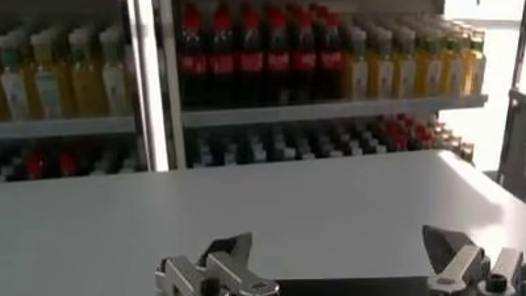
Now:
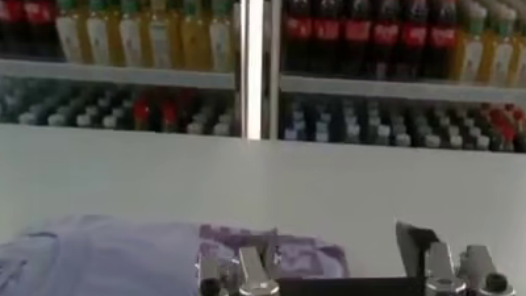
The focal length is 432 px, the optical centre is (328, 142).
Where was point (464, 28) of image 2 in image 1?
[349, 50]
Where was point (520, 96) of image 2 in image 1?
[407, 106]
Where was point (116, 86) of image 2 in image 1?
[1, 143]
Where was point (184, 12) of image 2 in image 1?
[73, 60]
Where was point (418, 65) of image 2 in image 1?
[311, 88]
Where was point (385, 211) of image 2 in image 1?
[290, 216]
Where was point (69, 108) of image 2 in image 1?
out of view
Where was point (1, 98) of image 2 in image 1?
out of view
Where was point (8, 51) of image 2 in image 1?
out of view
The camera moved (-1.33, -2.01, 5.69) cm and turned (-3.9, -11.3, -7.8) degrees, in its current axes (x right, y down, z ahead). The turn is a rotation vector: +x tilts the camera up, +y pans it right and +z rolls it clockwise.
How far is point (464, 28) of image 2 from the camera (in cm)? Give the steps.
Match in image 1: (349, 50)
Lens distortion: small
Without the rotation = (349, 50) rotated by (3.9, 11.3, 7.8) degrees = (452, 25)
Shift in x = 452 − 464 = -12 px
Pixels from centre = 452 − 328 = 124 px
Depth = (focal length × move right − pixels from centre × move ahead) ÷ shift = (432 × (-1.33) − 124 × 5.69) ÷ (-12) = (-574.56 − 705.56) ÷ (-12) = -1280.12 ÷ (-12) = 106.7 cm
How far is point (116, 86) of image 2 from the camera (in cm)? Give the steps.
Match in image 1: (1, 143)
Lens distortion: small
Without the rotation = (1, 143) rotated by (3.9, 11.3, 7.8) degrees = (122, 81)
Shift in x = 122 − 116 = 6 px, too small to triangulate
Depth ≈ 133.2 cm
